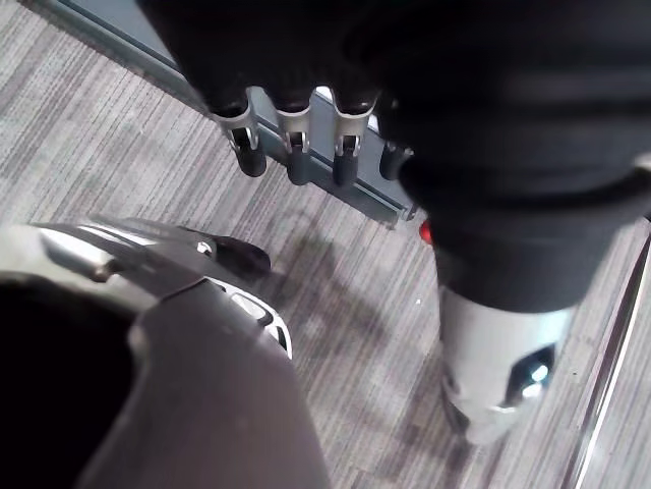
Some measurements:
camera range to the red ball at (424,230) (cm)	60.6
